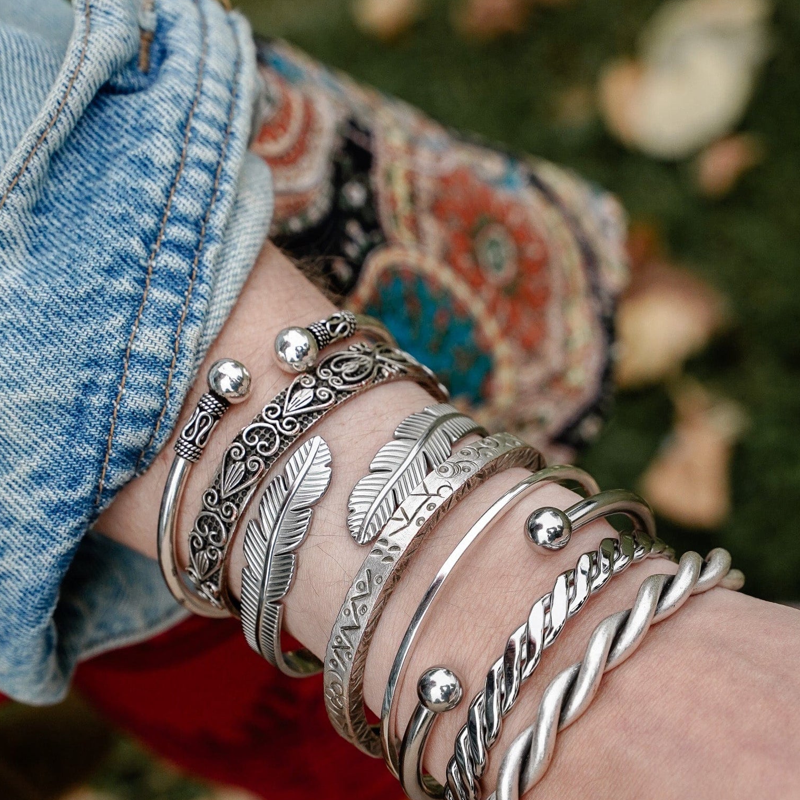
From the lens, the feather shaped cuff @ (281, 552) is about 23.4 centimeters away.
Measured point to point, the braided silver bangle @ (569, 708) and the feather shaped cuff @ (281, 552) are 5.6 centimeters apart.
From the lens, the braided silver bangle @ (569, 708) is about 21.0 centimeters away.
